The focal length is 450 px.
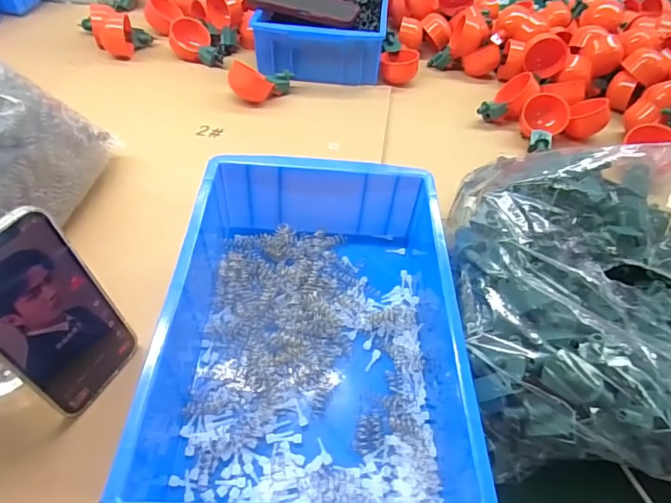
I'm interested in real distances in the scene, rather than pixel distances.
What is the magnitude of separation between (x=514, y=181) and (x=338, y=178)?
0.161m

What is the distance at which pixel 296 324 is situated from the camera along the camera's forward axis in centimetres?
37.9

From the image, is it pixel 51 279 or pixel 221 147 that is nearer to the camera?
pixel 51 279

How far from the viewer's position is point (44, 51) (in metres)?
0.778

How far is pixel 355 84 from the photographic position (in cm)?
73.0

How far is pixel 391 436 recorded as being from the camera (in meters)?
0.331

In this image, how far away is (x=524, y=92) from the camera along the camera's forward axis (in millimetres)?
668

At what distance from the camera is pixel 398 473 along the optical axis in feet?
1.028

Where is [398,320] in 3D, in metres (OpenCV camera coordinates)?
(0.055, 0.061, 0.397)

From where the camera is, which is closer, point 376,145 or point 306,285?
point 306,285

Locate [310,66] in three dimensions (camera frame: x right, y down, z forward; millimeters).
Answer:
(-40, -294, 722)

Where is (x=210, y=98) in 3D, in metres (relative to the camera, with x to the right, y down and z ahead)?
(-0.185, -0.228, 0.679)

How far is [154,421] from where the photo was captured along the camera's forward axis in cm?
32.1

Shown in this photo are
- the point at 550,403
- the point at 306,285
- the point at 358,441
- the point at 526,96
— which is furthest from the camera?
the point at 526,96

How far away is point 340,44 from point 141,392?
59.9 centimetres

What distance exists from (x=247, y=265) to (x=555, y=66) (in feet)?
1.998

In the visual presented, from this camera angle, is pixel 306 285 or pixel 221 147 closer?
pixel 306 285

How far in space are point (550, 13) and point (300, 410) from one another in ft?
2.775

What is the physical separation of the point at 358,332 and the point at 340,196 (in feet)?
0.439

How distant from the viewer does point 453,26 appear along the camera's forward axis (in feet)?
2.680

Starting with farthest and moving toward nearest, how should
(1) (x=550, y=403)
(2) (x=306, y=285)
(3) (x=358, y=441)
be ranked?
(2) (x=306, y=285), (3) (x=358, y=441), (1) (x=550, y=403)

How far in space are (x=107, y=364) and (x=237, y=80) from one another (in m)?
0.451

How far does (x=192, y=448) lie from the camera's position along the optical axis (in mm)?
318
